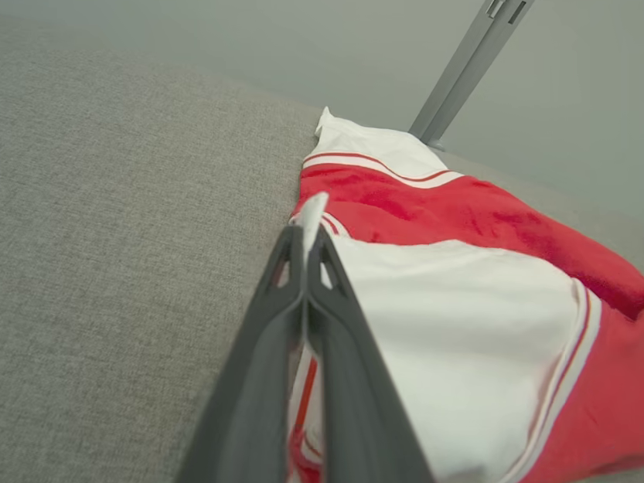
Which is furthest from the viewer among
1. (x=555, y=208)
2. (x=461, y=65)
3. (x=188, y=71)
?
(x=461, y=65)

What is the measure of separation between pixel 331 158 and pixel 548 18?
1.667ft

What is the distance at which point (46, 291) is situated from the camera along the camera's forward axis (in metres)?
0.136

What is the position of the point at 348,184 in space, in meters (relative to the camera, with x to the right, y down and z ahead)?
(0.016, -0.035, 0.231)

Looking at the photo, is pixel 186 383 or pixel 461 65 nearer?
pixel 186 383

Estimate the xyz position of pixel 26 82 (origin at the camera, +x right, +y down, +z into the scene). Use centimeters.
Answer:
(-17.9, -9.7, 20.9)

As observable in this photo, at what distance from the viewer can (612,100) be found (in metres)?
0.614

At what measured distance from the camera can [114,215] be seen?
0.168 m

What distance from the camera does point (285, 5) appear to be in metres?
0.499

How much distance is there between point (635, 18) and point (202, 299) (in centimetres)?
70.5

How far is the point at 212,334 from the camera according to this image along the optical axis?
0.151 metres

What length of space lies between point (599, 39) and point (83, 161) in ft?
2.261

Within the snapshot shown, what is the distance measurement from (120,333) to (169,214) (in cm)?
6.4

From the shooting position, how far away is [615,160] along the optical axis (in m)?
0.687

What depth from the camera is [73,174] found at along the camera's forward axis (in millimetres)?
176

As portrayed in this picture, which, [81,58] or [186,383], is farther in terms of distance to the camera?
[81,58]

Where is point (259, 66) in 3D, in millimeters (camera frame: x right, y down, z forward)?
(-95, -266, 558)

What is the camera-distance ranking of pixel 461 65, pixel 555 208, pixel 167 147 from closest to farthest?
pixel 167 147 < pixel 555 208 < pixel 461 65

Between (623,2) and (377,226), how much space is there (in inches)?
23.11

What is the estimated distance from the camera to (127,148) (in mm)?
201

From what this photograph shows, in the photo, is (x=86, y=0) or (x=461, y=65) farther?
(x=461, y=65)

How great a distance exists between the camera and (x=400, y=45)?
1.809 ft

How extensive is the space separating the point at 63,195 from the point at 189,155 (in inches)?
2.81
